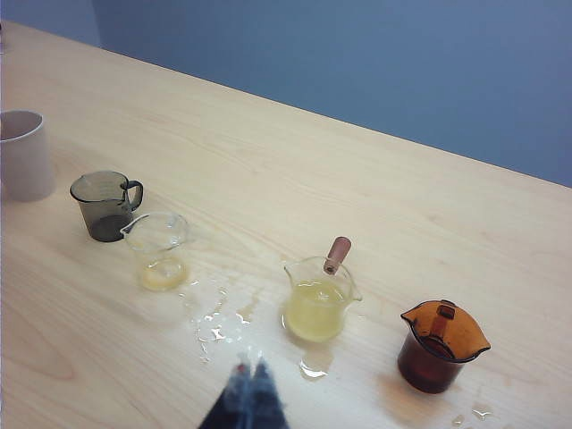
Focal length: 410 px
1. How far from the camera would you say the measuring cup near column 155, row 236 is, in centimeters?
48.1 centimeters
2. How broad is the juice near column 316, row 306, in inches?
2.2 inches
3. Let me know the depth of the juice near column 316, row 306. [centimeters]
37.8 centimeters
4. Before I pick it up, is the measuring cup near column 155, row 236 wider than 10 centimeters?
nope
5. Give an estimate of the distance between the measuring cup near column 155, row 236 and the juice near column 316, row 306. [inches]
8.6 inches
